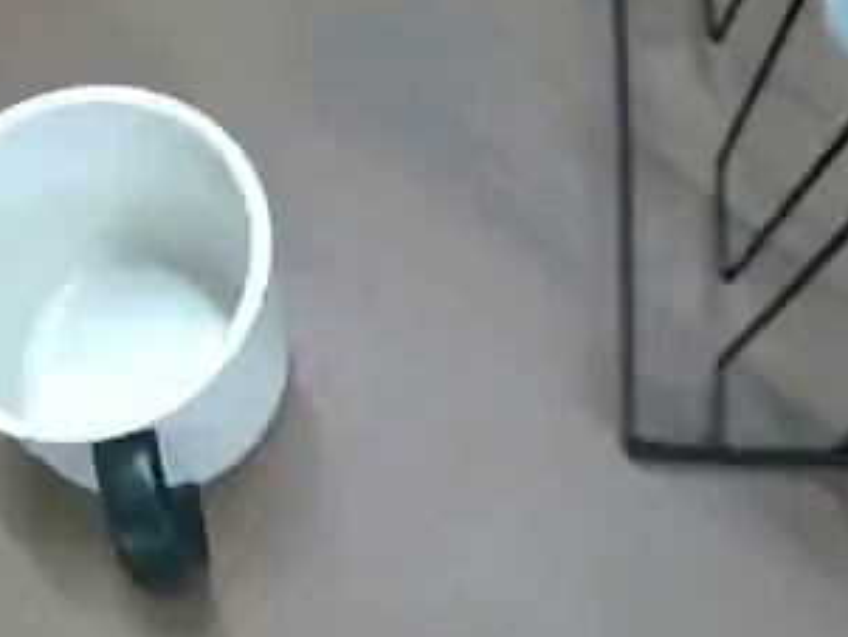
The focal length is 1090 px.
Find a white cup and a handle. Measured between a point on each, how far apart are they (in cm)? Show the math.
White cup: at (83, 266), depth ≈ 34.9 cm
Handle: at (159, 520), depth ≈ 26.2 cm
Offset in the image plane ≈ 7.5 cm
Depth offset = 34.9 - 26.2 = 8.7 cm
Distance = √(offset in the image plane² + depth offset²) = √(7.5² + 8.7²) = 11.5 cm
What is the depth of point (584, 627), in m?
0.309
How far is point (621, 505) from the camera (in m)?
0.319
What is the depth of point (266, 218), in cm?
26.7
